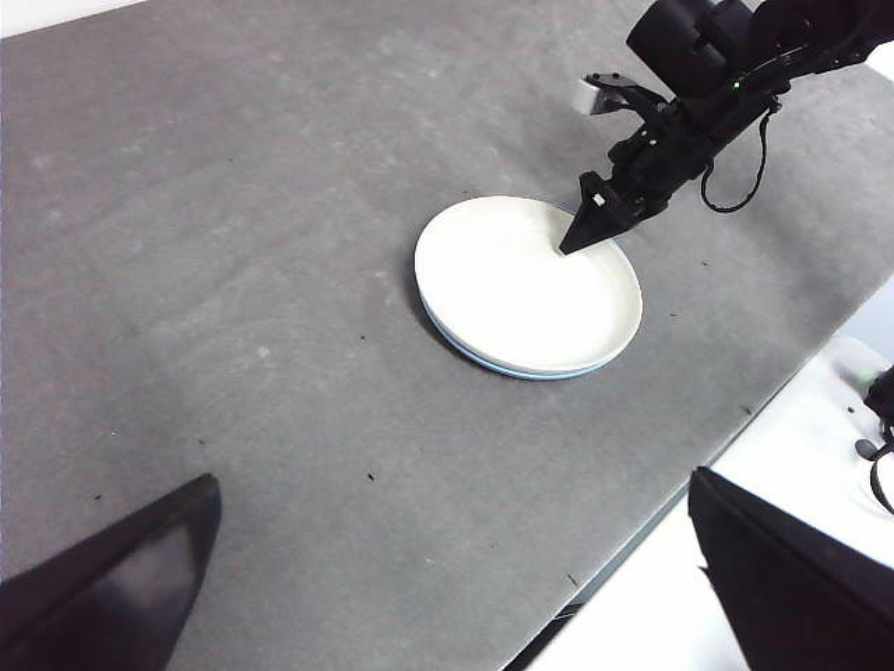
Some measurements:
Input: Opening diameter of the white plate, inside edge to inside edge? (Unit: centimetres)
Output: 18.5 centimetres
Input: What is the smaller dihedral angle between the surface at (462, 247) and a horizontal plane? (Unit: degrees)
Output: 15°
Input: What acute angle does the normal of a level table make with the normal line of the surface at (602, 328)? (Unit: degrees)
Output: 9°
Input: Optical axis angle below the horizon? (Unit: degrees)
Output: 56°
